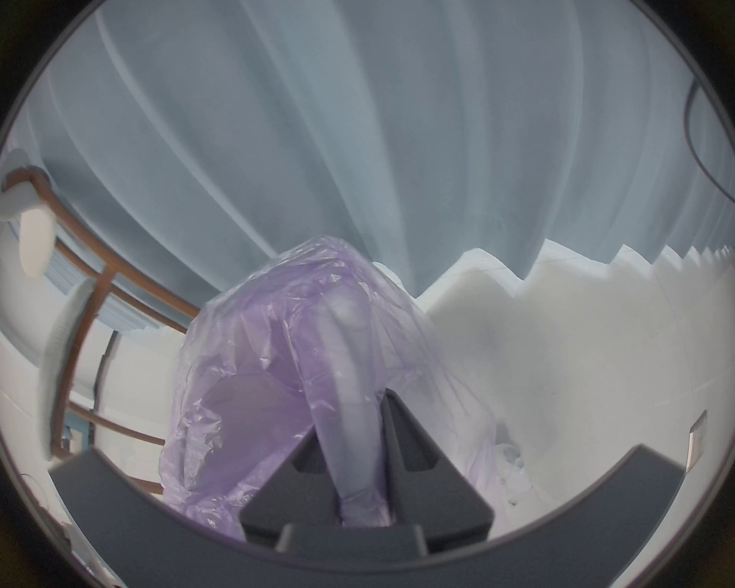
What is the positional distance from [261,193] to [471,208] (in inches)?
12.04

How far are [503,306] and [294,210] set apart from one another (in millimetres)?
389

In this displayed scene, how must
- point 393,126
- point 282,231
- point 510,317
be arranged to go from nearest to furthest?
point 393,126, point 282,231, point 510,317

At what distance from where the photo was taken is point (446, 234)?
0.899ft

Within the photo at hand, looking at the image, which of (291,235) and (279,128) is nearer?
(279,128)

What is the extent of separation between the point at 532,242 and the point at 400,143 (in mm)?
243

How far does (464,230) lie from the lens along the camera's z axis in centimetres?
30.0

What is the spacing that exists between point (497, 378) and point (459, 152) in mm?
333

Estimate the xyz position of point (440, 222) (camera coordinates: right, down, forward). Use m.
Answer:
(0.100, -0.097, 0.248)

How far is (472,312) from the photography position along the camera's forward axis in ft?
1.11

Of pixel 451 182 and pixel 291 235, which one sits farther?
pixel 291 235

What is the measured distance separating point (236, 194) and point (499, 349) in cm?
45.0

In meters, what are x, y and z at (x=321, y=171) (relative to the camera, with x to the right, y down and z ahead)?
(-0.063, -0.175, 0.248)

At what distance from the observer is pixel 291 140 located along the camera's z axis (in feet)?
0.66

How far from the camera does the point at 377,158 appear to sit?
0.501 ft

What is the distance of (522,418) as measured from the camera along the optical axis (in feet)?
0.73

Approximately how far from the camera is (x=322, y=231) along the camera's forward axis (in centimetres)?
30.2

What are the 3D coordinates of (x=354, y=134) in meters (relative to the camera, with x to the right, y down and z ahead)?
(-0.010, -0.142, 0.146)

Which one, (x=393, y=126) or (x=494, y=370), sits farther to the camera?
(x=494, y=370)

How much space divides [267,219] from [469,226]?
12.36 inches

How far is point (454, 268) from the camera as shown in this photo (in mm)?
358

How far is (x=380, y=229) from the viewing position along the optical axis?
26.6 cm

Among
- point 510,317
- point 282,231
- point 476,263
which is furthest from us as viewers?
point 476,263
